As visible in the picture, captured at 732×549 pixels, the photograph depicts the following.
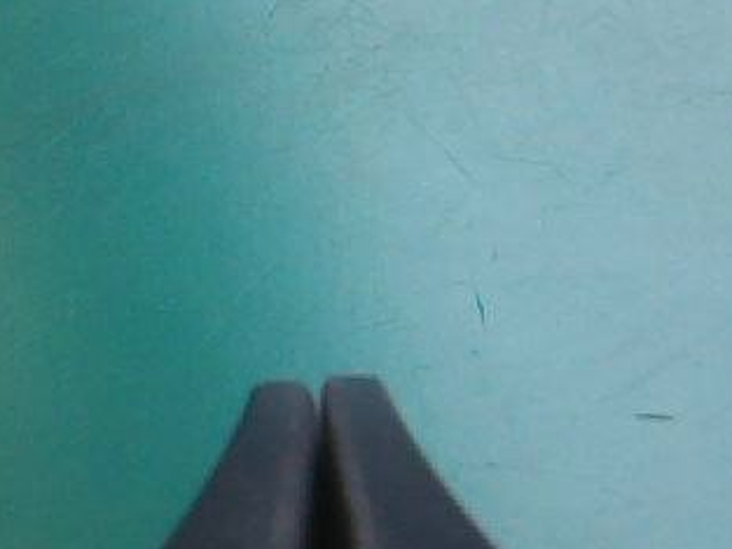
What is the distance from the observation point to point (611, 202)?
32.7 centimetres

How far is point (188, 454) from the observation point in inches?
12.31

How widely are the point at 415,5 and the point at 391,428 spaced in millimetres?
268

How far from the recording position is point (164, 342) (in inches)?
12.75

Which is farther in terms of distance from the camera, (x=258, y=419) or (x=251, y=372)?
(x=251, y=372)

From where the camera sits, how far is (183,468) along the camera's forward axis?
312mm

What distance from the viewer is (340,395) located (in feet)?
0.375

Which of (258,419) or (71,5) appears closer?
(258,419)

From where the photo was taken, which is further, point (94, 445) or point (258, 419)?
point (94, 445)

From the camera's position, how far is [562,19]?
34.7cm

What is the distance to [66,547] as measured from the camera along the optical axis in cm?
30.7

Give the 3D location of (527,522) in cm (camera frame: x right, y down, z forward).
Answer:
(4.0, 6.2, 30.1)

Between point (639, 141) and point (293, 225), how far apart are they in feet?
0.333

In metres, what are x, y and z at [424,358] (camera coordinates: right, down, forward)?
(0.016, 0.022, 0.316)

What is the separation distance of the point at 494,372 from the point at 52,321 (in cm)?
12.5

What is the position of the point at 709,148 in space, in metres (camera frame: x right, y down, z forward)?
(0.097, -0.036, 0.330)

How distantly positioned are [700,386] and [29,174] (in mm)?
200

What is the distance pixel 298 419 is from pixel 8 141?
0.270 m

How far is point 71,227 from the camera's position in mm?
338

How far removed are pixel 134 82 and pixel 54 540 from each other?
0.450 ft

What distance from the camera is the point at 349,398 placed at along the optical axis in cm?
11.3
